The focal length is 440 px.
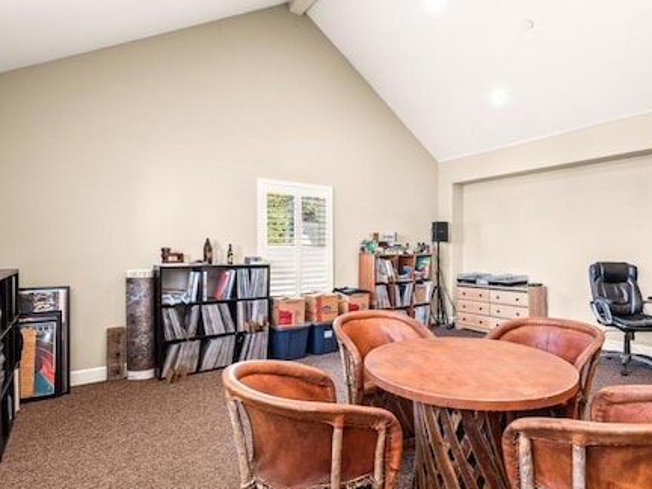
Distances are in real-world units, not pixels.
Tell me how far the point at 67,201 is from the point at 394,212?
12.9ft

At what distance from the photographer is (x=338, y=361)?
4.75 metres

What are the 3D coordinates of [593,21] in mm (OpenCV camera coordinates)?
(2470, -2051, 3780)

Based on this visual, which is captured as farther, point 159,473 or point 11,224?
point 11,224

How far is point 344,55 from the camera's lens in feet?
19.8

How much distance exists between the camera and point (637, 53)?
379 centimetres

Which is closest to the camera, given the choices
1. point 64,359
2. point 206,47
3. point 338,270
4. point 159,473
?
point 159,473

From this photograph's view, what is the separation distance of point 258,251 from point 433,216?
3069 millimetres

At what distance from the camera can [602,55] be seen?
3994 mm

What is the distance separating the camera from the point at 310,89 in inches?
224

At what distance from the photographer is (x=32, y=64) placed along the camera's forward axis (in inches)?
162

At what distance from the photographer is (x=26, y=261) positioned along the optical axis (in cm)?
409

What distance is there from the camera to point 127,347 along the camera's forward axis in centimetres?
431

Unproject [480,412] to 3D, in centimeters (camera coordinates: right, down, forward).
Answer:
(63, 68, 170)

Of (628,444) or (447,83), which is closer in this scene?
(628,444)

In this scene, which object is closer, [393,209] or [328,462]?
[328,462]

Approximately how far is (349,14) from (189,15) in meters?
1.92

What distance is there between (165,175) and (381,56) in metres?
3.06

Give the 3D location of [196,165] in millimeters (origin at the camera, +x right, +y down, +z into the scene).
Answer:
(-1333, -838, 4871)

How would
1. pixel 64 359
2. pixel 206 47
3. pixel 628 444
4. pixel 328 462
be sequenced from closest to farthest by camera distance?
pixel 628 444, pixel 328 462, pixel 64 359, pixel 206 47

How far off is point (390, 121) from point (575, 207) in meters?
2.86

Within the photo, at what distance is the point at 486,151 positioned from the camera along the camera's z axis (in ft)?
19.8

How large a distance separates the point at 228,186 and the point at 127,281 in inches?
57.1
